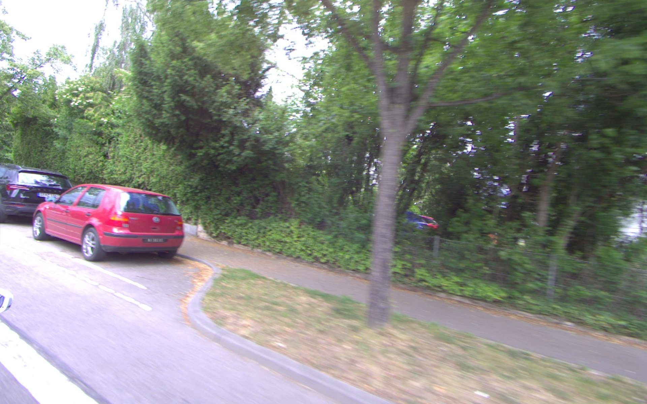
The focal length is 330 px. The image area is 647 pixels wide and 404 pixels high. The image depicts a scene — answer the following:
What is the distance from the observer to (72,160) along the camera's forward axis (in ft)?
48.3

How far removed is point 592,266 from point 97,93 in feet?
55.6

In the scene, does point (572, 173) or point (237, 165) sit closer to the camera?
point (572, 173)

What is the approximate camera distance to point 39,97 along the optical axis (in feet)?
51.1

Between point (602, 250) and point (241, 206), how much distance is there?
8.62 meters

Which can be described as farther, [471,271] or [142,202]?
[142,202]

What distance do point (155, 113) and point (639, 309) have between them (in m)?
10.4

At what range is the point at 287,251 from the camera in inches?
350

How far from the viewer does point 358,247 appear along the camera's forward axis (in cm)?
790

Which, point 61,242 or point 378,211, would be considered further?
point 61,242

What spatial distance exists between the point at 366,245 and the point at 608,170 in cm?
466

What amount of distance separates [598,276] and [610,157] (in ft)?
6.35

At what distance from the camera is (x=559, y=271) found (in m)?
6.15

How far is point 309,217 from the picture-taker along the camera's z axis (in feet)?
28.7

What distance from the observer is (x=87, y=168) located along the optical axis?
1402 centimetres

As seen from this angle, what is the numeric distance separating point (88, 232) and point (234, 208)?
422cm

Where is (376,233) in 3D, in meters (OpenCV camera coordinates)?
(0.63, 0.26, 4.09)

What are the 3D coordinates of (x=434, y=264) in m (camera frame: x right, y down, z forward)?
(2.31, 1.09, 7.02)

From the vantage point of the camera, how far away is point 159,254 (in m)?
7.50

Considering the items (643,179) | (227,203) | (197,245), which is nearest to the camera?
(643,179)

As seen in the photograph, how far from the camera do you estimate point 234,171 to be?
9.68m

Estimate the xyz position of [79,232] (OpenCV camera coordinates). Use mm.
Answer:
(-4810, 405, 6502)

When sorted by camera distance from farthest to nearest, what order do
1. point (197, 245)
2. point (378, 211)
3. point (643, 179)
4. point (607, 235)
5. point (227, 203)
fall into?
point (227, 203), point (197, 245), point (643, 179), point (607, 235), point (378, 211)
